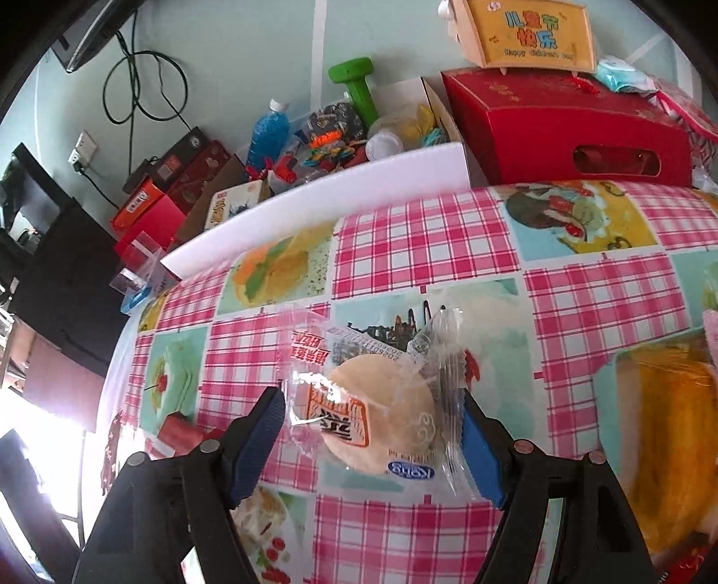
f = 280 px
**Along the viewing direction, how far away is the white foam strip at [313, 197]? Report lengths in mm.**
230 millimeters.

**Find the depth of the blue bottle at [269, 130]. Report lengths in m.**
0.370 meters.

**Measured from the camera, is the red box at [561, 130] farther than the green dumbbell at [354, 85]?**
No.

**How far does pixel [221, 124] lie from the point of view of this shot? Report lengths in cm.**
41.1 centimeters.

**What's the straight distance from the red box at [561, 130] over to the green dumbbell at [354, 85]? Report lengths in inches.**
12.4 inches.

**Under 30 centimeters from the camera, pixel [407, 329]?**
Yes.

